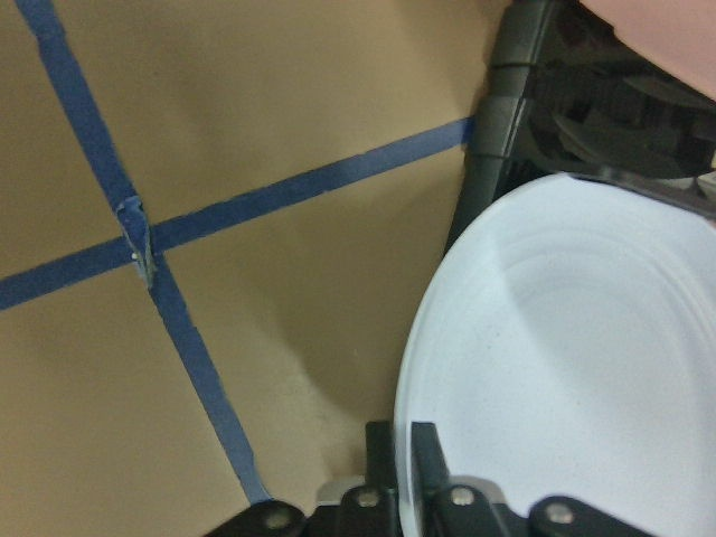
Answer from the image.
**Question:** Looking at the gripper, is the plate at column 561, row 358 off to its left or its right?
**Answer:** Right, that's it.

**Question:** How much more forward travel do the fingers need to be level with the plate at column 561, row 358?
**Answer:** The plate at column 561, row 358 is 39 mm ahead.

